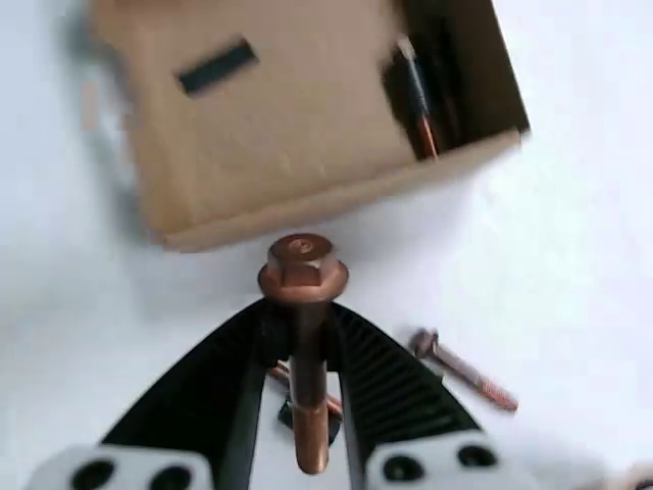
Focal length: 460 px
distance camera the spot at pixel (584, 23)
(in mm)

Approx. 334 mm

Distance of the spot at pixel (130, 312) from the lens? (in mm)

Approx. 293 mm

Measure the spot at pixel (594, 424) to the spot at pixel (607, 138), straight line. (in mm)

Approx. 193 mm

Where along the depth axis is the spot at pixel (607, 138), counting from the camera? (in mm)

Approx. 324 mm

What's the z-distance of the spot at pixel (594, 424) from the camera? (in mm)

Approx. 296 mm

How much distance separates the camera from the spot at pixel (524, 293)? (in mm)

Approx. 307 mm

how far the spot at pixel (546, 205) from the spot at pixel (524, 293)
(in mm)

Approx. 62 mm

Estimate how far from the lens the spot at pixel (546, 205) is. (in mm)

Approx. 316 mm

